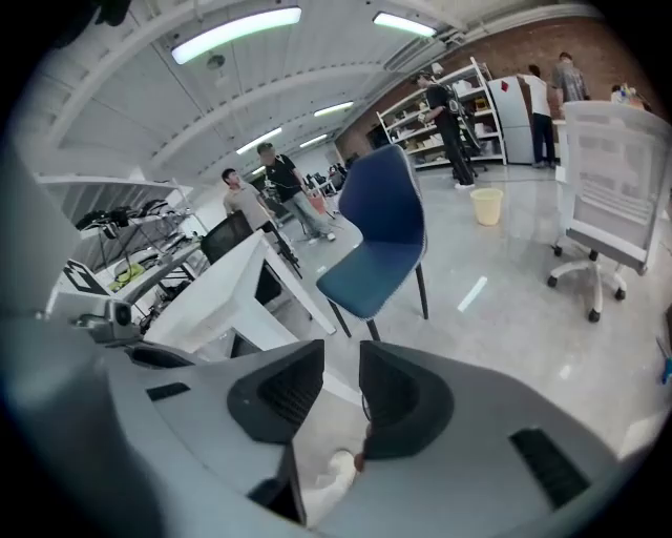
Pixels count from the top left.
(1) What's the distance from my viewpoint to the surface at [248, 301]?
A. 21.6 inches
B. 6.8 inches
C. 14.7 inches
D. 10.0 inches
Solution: D
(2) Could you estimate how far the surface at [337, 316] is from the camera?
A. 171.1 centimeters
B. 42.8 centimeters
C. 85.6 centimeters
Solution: C
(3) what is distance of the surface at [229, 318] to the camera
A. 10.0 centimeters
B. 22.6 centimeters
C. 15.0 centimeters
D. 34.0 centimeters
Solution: B
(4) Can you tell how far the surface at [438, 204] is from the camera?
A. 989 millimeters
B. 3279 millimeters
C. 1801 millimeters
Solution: C
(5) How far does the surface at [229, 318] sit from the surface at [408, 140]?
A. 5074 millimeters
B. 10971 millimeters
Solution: A
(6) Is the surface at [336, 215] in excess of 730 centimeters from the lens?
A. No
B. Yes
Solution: A
